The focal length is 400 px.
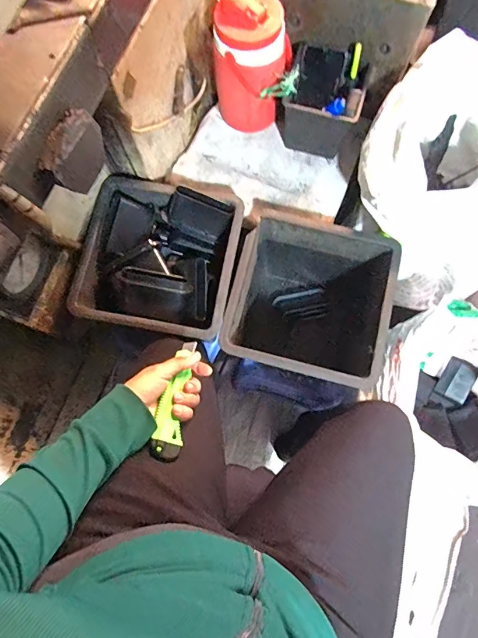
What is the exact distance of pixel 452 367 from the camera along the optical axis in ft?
3.255

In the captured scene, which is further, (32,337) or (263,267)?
(263,267)

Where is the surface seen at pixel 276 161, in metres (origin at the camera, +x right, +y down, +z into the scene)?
(0.074, -0.310, 0.784)

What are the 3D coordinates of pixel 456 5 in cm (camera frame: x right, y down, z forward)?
(40.7, -58.6, 74.3)

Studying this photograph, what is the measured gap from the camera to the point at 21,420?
0.833 meters

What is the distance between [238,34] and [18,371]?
73.4cm

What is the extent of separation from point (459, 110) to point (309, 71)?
379 mm

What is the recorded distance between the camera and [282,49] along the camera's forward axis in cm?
64.2

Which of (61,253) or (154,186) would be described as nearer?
(61,253)

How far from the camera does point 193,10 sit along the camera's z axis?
64.8cm

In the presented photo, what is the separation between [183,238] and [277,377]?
0.495 m

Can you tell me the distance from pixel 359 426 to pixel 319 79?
2.004 ft

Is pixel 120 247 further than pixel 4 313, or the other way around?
pixel 120 247

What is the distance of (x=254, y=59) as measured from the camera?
2.094 ft

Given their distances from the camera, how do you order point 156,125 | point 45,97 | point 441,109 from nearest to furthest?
point 45,97 < point 156,125 < point 441,109

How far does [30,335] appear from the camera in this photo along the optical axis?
795 mm

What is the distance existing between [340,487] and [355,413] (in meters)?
0.123

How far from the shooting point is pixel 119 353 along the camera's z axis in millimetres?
918

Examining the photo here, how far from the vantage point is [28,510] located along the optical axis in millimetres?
406

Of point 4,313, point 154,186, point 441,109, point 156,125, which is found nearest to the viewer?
point 4,313

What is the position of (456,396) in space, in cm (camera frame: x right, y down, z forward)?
(53.4, 18.9, 97.4)

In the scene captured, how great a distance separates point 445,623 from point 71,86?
52.68 inches

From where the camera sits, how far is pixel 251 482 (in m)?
0.592
